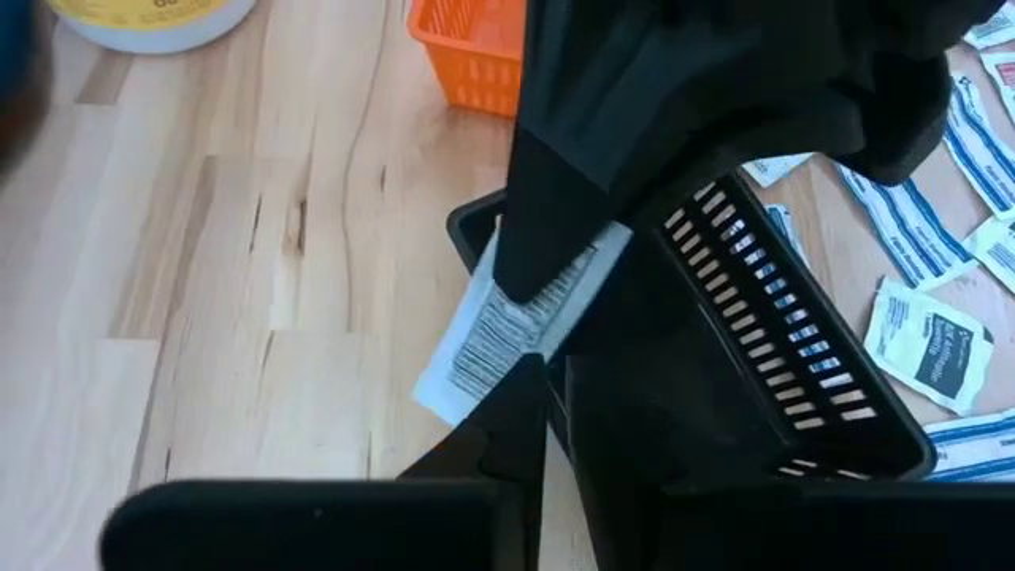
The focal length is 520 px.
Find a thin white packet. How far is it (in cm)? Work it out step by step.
Location: (928, 343)
Endpoints: (871, 321), (985, 374)
Apparent size = √((985 − 871)² + (374 − 321)²) = 126 px
Physical size ≈ 5.8 cm
Distance = focal length × physical size ÷ apparent size = 520 × 5.8 ÷ 126 = 23.9 cm
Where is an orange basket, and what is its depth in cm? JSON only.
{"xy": [467, 54], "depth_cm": 21.2}
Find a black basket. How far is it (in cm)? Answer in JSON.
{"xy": [731, 394], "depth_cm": 22.9}
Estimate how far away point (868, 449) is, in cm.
18.4
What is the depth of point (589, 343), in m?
0.23
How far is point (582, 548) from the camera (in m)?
0.21
